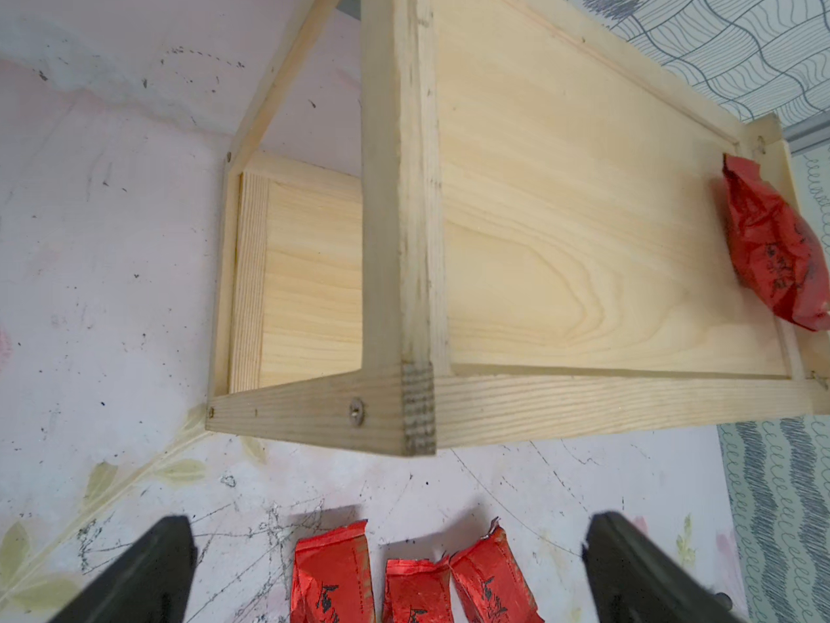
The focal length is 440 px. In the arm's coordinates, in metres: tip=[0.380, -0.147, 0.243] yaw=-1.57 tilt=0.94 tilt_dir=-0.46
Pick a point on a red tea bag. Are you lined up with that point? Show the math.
Red tea bag: pixel (330, 604)
Going straight down, the gripper lands at: (204, 484)
Offset right in the image ~ 0.081 m
Offset up in the image ~ -0.068 m
Image right, in the arm's axes = (cos(yaw), sin(yaw)) = (cos(-1.57), sin(-1.57)) = (0.001, -1.000)
Image up, in the arm's axes = (-sin(yaw), cos(yaw)) = (1.000, 0.001)
Move = offset right * image right + offset up * image up = 0.081 * (0.001, -1.000) + (-0.068) * (1.000, 0.001) = (-0.068, -0.081) m
Goal = tip + move = (0.380, -0.147) + (-0.068, -0.081) = (0.312, -0.228) m
Distance to move = sqrt((-0.068)**2 + (-0.081)**2) = 0.106 m
Lined up (within 0.02 m)? 0.106 >= 0.02, so no
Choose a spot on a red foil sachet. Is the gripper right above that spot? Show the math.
Red foil sachet: pixel (776, 252)
Going straight down, the gripper lands at: (204, 484)
Offset right in the image ~ 0.233 m
Offset up in the image ~ 0.110 m
Image right, in the arm's axes = (cos(yaw), sin(yaw)) = (cos(-1.57), sin(-1.57)) = (0.001, -1.000)
Image up, in the arm's axes = (-sin(yaw), cos(yaw)) = (1.000, 0.001)
Move = offset right * image right + offset up * image up = 0.233 * (0.001, -1.000) + 0.110 * (1.000, 0.001) = (0.110, -0.233) m
Goal = tip + move = (0.380, -0.147) + (0.110, -0.233) = (0.490, -0.380) m
Distance to move = sqrt(0.110**2 + (-0.233)**2) = 0.258 m
Lined up (within 0.02 m)? 0.258 >= 0.02, so no
